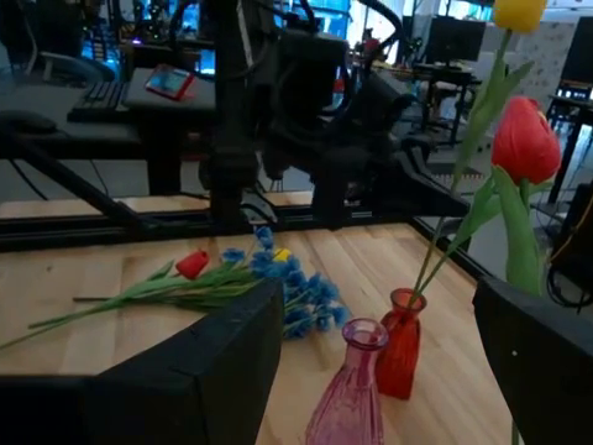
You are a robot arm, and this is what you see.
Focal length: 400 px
[request] If I flick the red vase @ (395, 366) sideways toward whichever left-or-right border of the image is closest, does it go right or left? Return JSON.
[reply] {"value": "right"}
[request] If the left and right halves of the photo were swapped, would the red vase @ (395, 366) end up in the right half? Return JSON.
[reply] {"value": "no"}
